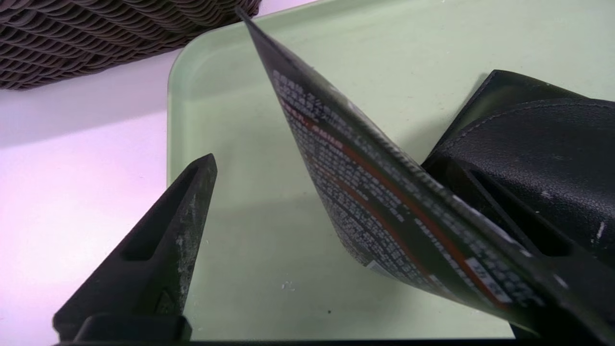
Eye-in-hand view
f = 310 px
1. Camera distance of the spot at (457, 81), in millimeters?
Around 173 mm.
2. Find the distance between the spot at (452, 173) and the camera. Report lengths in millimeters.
That's 126 mm.
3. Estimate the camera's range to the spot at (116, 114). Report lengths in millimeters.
Close to 229 mm.
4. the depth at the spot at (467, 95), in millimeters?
170 mm from the camera.
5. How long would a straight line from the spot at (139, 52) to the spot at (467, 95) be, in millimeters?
Approximately 221 mm.
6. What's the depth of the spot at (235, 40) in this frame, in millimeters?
Its depth is about 211 mm.
